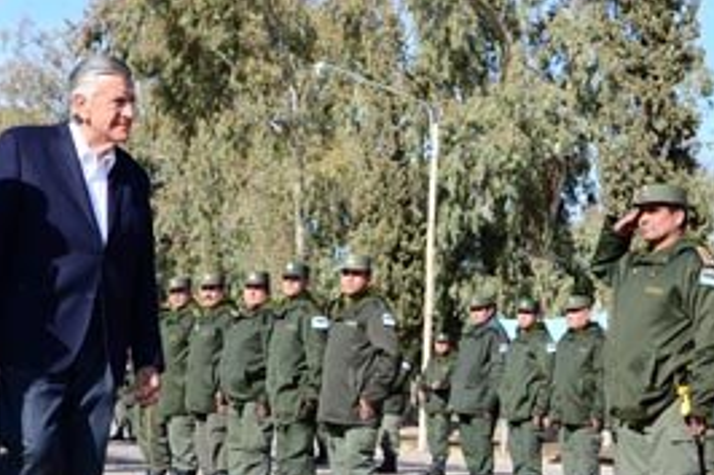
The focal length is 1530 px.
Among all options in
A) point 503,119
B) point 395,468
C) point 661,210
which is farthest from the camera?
point 503,119

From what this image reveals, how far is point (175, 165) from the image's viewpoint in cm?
4223

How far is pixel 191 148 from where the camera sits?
41671 millimetres

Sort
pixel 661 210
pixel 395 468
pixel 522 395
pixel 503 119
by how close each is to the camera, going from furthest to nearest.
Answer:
1. pixel 503 119
2. pixel 395 468
3. pixel 522 395
4. pixel 661 210

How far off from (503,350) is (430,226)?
12.4 meters

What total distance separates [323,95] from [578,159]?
729cm

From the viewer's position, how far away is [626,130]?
33837 millimetres

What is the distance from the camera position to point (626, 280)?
8.18 meters

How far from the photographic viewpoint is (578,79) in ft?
114

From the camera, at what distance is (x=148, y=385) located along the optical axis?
21.0 ft

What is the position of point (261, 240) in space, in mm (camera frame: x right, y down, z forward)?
(-2470, 68, 39844)

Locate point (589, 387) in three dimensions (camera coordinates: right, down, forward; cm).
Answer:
(236, 153, 1544)

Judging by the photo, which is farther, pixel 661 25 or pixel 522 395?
pixel 661 25

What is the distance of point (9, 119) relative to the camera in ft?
184

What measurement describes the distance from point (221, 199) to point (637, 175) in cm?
1241

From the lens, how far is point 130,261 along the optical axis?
6.36m

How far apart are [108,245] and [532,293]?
30.0m

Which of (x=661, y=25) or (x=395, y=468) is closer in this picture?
(x=395, y=468)

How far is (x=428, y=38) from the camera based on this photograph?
122ft

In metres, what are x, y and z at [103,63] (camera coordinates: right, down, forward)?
(-1.03, -0.71, 6.27)

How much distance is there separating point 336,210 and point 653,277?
104 ft

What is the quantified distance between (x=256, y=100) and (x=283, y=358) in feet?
92.7

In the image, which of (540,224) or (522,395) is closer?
(522,395)
